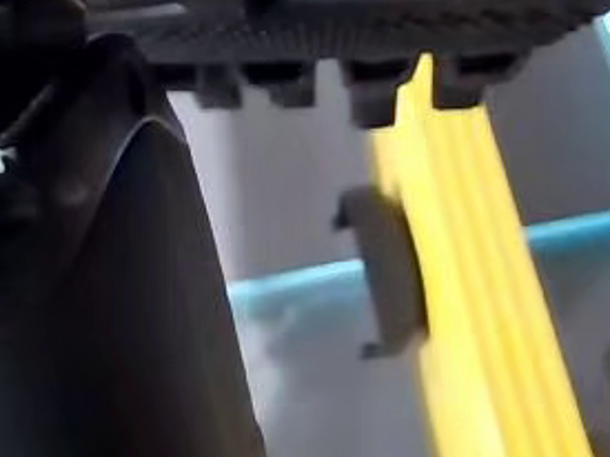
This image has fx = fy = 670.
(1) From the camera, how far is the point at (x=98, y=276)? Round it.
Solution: The point at (x=98, y=276) appears at a camera distance of 0.06 metres.
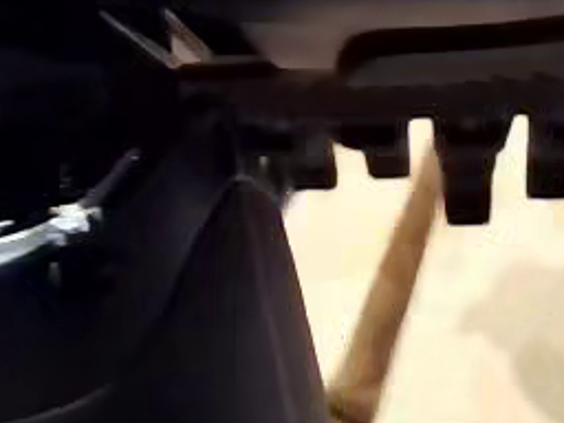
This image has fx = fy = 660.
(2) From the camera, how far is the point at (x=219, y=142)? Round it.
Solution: The point at (x=219, y=142) appears at a camera distance of 0.06 metres.
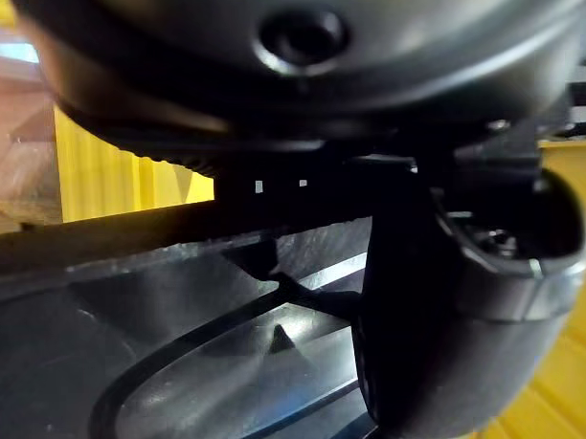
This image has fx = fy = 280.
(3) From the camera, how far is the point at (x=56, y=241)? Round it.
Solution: The point at (x=56, y=241) appears at a camera distance of 0.07 metres.
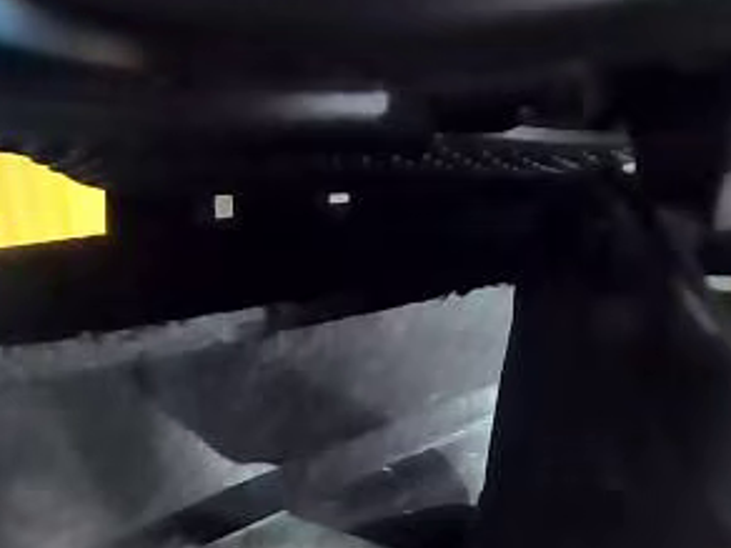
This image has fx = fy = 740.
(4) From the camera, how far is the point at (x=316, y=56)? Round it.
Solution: The point at (x=316, y=56) appears at a camera distance of 0.05 metres.
